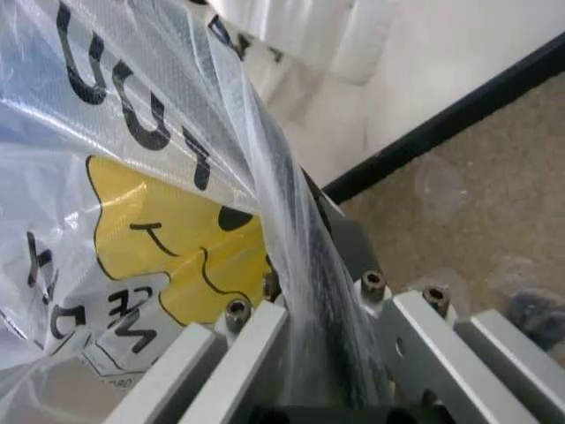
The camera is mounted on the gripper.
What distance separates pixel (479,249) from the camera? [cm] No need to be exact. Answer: about 41 centimetres
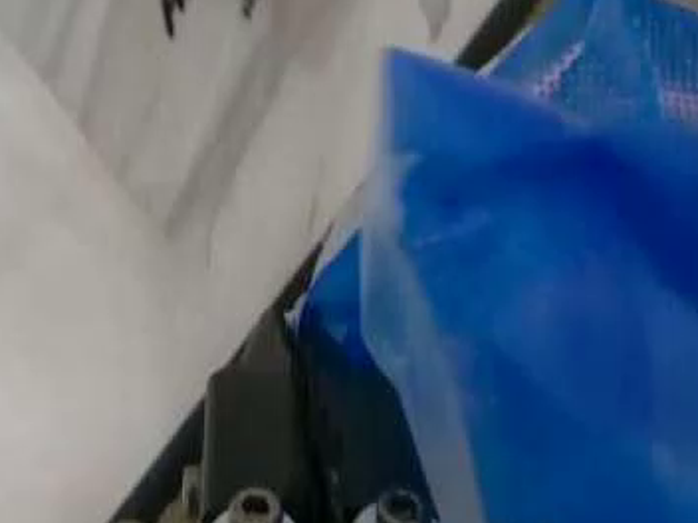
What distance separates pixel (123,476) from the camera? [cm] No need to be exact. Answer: about 46 centimetres
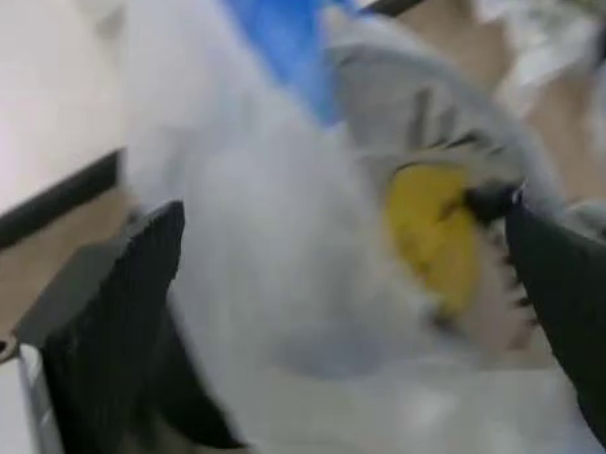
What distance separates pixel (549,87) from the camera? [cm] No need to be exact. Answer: about 80 centimetres
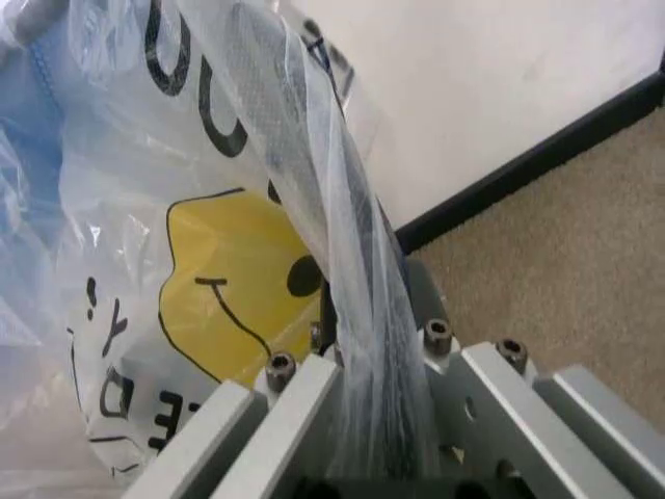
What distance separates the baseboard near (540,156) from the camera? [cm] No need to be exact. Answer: about 51 centimetres
